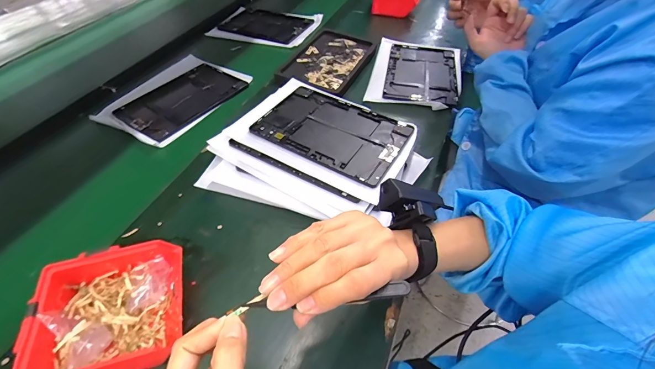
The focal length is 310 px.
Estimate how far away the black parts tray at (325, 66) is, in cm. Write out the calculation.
Edge pixels: (275, 78), (375, 45)
Physical size ~ 24.6 cm
Size in pixels = sqrt((375 - 275)**2 + (78 - 45)**2) = 105 px
Depth = focal length * physical size / size in pixels = 310 * 24.6 / 105 = 72.6 cm
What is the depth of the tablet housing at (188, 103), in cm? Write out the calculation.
Edge pixels: (112, 112), (247, 83)
Physical size ~ 29.6 cm
Size in pixels = sqrt((247 - 112)**2 + (112 - 83)**2) = 138 px
Depth = focal length * physical size / size in pixels = 310 * 29.6 / 138 = 66.5 cm
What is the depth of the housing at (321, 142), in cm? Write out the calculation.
Edge pixels: (267, 112), (393, 163)
Physical size ~ 23.2 cm
Size in pixels = sqrt((393 - 267)**2 + (163 - 112)**2) = 136 px
Depth = focal length * physical size / size in pixels = 310 * 23.2 / 136 = 52.9 cm
